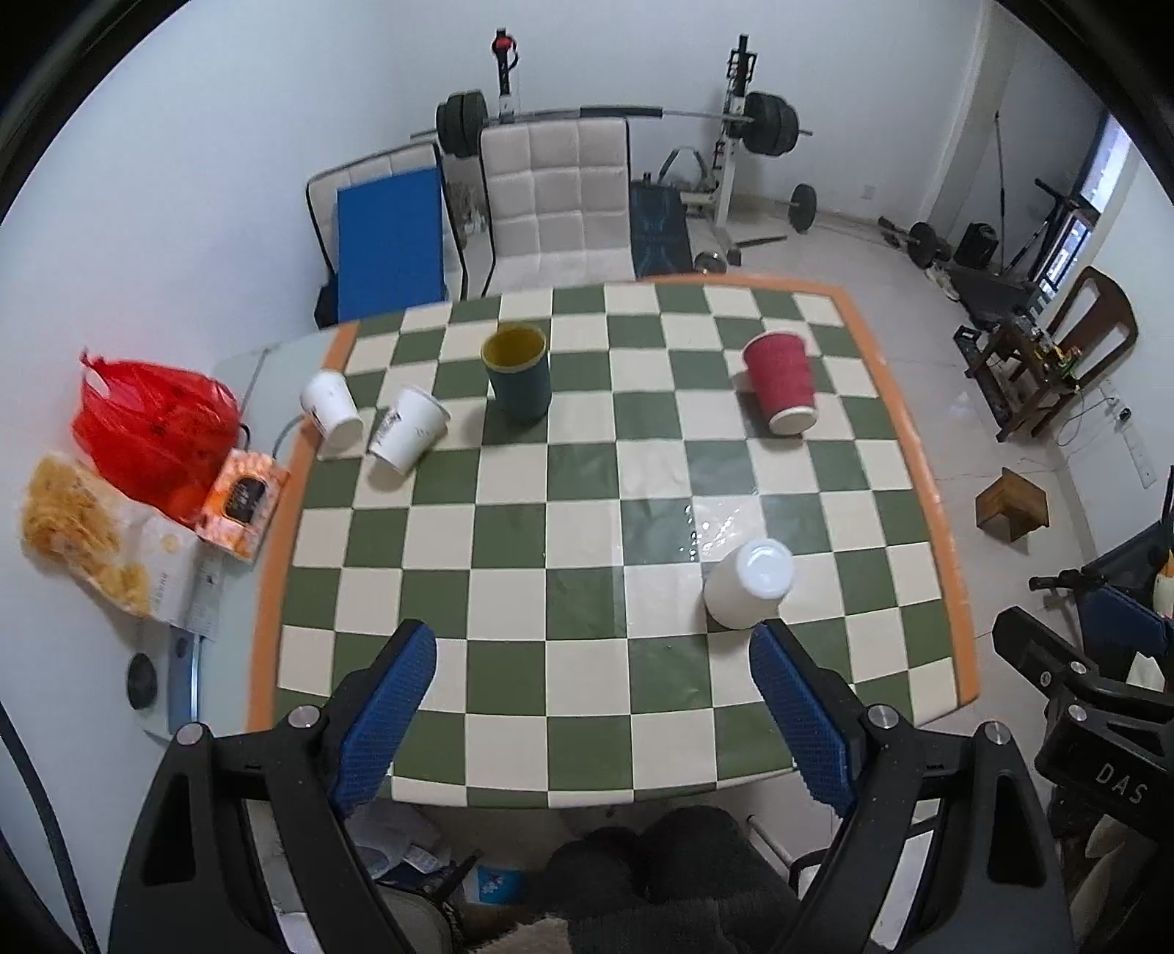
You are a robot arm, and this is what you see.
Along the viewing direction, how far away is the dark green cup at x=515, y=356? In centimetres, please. 48.2
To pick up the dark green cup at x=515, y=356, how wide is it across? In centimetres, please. 6.4
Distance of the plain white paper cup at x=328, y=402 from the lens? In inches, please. 19.1
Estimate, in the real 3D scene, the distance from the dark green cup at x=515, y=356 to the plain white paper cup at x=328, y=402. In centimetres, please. 24.6
